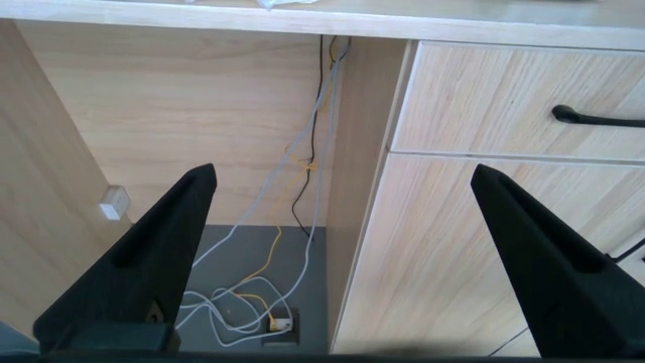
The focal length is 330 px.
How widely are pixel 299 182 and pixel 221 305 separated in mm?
487

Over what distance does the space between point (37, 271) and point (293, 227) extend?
766 millimetres

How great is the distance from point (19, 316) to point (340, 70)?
995 millimetres

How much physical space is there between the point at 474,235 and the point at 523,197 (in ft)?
1.372

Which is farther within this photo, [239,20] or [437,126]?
[437,126]

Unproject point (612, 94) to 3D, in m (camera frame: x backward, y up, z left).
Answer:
(-0.320, 0.096, -0.264)

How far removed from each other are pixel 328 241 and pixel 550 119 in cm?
88.4

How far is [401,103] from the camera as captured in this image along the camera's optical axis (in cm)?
32.3

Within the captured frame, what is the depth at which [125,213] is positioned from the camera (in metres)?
1.246

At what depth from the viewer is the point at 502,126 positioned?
0.346 m

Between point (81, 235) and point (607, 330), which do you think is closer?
point (607, 330)

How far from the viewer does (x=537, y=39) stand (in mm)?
277

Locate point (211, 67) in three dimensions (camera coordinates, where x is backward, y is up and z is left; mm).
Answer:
(-850, 327, 296)

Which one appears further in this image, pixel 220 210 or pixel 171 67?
pixel 220 210

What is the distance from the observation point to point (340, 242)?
77.8 centimetres

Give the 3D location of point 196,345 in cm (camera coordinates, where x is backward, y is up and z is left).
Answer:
(-107.0, -46.7, 41.5)

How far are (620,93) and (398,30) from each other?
0.222 meters

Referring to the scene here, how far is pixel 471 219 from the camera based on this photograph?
0.467 m

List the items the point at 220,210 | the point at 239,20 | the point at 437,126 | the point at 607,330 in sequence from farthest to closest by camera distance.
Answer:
1. the point at 220,210
2. the point at 437,126
3. the point at 239,20
4. the point at 607,330

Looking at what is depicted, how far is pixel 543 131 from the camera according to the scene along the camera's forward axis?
351mm

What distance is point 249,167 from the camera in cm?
110.4

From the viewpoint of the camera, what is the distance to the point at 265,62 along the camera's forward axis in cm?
83.8

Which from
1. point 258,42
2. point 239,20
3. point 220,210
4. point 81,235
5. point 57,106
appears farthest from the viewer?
point 220,210
